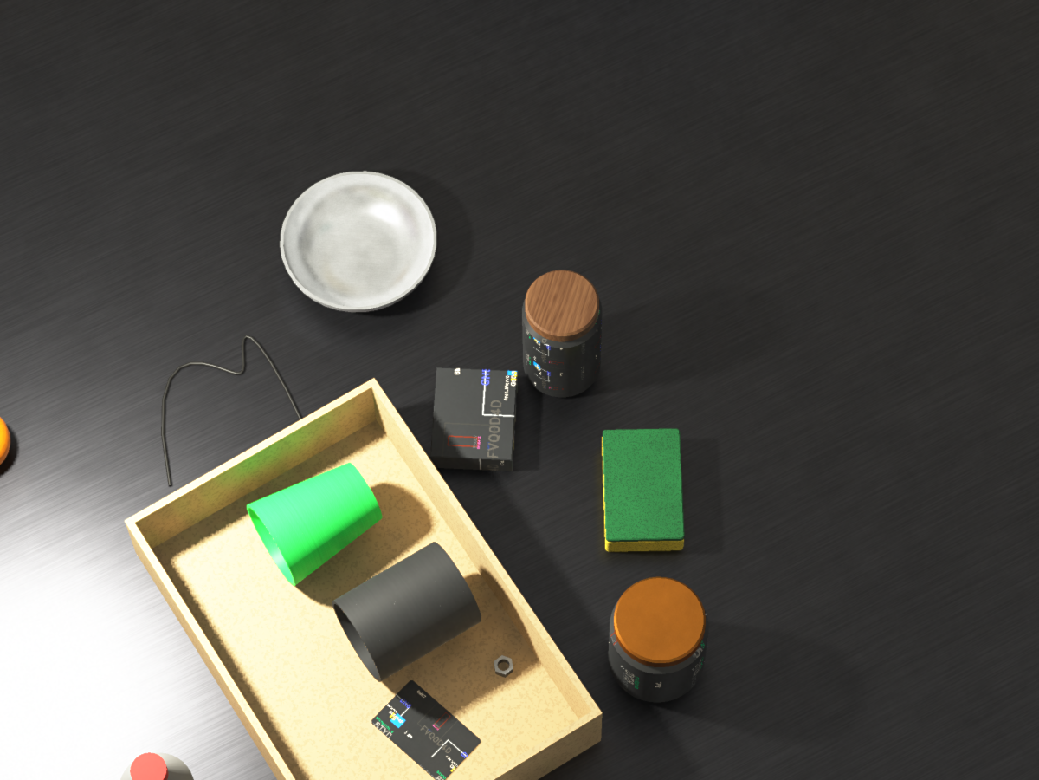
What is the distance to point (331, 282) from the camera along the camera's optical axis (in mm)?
2771

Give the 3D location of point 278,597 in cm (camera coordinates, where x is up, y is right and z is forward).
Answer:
(-18.8, -21.8, 263.7)

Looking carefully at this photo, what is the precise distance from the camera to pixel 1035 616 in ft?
8.609

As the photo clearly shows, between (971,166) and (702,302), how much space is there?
30.1cm

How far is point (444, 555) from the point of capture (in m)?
2.554

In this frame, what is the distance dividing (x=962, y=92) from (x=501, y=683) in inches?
29.87

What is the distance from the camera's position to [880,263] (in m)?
2.778

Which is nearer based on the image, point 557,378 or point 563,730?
point 563,730

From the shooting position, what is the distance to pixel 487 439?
8.777 ft

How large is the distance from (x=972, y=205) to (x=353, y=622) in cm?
74.6

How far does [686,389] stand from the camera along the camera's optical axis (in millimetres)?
2724

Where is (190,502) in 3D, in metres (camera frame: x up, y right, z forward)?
(-0.101, -0.297, 2.624)

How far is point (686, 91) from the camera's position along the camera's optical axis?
2861 millimetres

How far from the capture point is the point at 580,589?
2640mm

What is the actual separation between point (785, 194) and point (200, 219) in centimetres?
56.5
